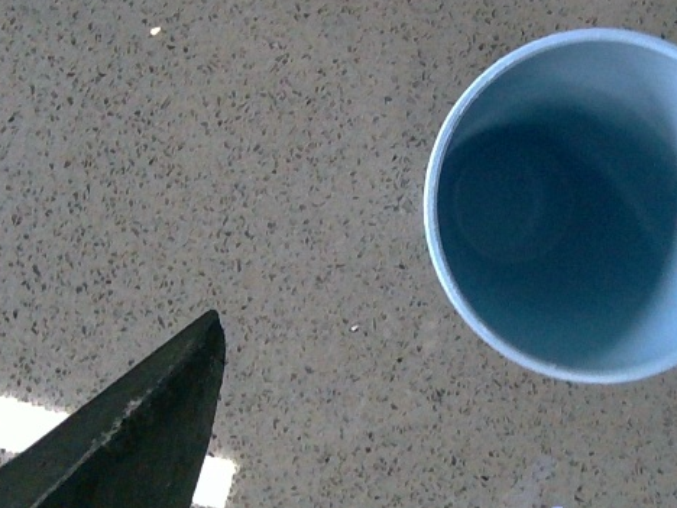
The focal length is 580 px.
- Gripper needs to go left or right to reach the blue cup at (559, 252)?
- right
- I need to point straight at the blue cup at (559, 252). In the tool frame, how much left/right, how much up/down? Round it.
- 2in to the right; 2in down
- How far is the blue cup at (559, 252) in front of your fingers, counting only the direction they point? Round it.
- roughly 4in
